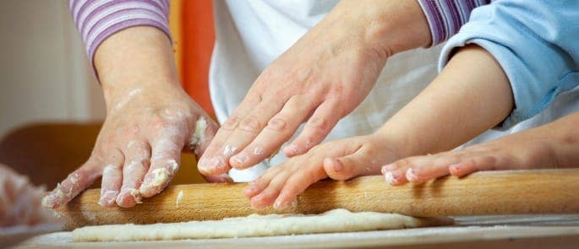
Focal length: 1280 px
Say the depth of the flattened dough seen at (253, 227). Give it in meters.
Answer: 1.083 m
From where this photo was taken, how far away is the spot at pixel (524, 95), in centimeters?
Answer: 122.0 cm
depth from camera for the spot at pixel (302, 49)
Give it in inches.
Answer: 50.7 in
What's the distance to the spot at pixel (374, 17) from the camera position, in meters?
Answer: 1.284 m
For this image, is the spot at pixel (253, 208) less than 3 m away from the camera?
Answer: Yes
